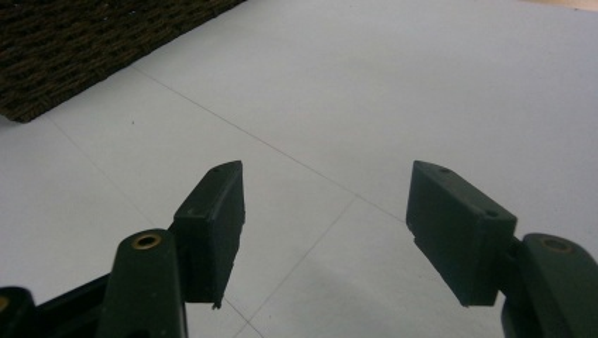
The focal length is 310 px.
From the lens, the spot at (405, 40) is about 290 mm away.
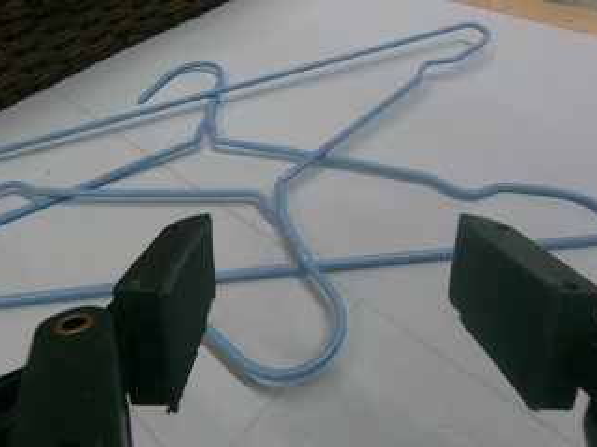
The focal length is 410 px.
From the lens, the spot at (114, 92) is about 294 mm away.
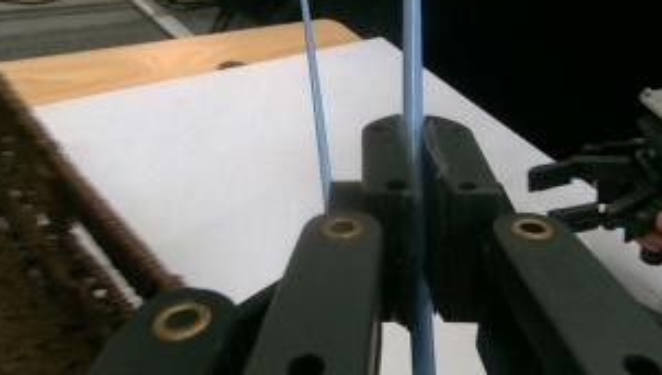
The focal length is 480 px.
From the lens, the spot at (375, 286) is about 66 mm away.
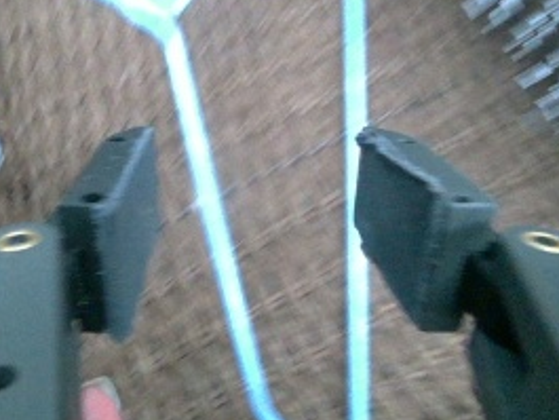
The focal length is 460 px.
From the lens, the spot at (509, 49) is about 240 mm away.
